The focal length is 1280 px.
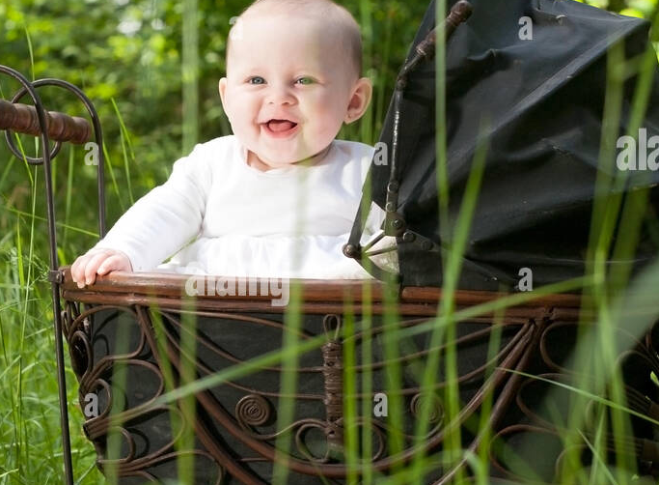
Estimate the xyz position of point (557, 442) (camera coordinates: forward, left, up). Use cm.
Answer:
(175, -31, -27)

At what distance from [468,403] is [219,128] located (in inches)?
219

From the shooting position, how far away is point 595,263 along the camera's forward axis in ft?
5.42

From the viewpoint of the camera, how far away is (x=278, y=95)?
205cm

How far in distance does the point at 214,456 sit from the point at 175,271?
0.90ft

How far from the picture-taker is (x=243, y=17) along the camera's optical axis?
6.82 feet

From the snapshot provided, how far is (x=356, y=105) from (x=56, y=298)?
0.62m

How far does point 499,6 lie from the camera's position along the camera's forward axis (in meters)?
1.89

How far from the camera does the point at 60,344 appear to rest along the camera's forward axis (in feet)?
6.47

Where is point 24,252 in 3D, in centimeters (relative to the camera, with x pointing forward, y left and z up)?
(306, 74, -2)

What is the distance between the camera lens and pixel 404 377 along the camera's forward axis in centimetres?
176

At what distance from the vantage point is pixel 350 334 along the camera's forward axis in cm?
167

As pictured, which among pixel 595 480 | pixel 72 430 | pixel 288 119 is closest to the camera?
pixel 595 480

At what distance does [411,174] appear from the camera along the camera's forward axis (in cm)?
177

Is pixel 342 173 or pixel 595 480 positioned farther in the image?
pixel 342 173

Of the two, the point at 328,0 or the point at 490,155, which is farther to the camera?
the point at 328,0

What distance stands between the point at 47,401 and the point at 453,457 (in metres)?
1.22

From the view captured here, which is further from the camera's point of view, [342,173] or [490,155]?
[342,173]

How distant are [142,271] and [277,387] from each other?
0.26 meters

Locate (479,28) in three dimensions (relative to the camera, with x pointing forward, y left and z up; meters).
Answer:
(1.84, -0.21, 0.30)

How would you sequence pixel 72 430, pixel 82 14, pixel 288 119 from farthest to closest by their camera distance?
pixel 82 14
pixel 72 430
pixel 288 119

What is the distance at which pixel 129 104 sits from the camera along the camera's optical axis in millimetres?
7878

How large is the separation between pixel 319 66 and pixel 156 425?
0.63 m
